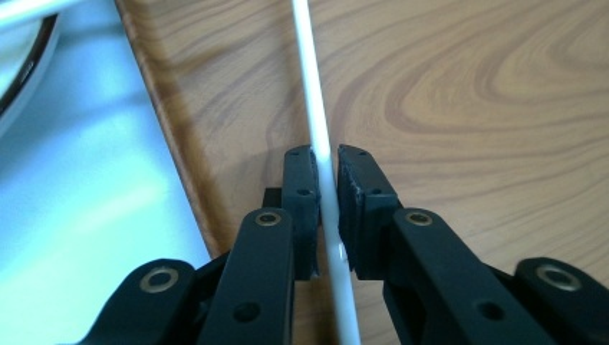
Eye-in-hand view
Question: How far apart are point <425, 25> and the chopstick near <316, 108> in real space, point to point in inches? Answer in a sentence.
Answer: That's roughly 3 inches.

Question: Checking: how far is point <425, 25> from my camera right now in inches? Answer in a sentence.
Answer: Point <425, 25> sits about 5 inches away.

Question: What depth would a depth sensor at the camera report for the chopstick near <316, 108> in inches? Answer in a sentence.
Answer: I'd say 4 inches.

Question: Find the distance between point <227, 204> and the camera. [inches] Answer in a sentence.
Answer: I'd estimate 4 inches.

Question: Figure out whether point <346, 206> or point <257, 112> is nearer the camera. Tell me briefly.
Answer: Should be point <346, 206>.

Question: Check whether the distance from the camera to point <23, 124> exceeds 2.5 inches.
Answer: yes

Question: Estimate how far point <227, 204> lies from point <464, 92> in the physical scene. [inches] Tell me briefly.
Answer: About 4 inches apart.

